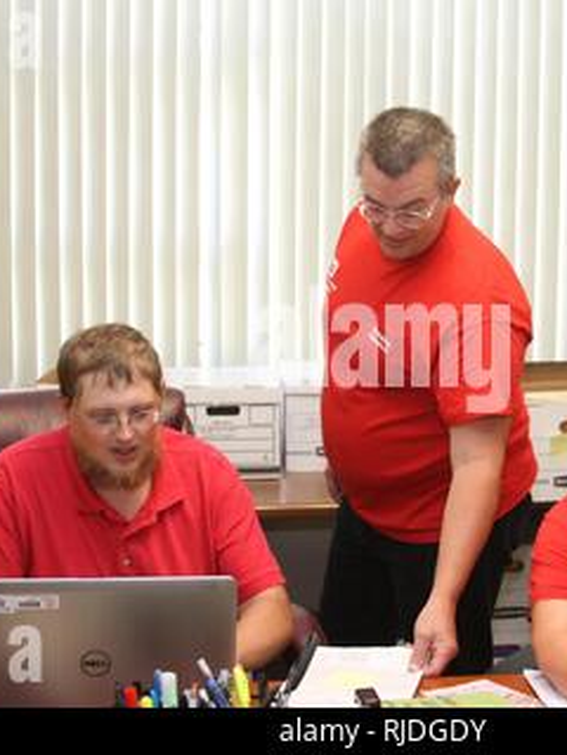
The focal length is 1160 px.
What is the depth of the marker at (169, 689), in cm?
130.5
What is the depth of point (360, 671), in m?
1.70
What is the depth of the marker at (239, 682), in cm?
136.4
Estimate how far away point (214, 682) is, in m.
1.34
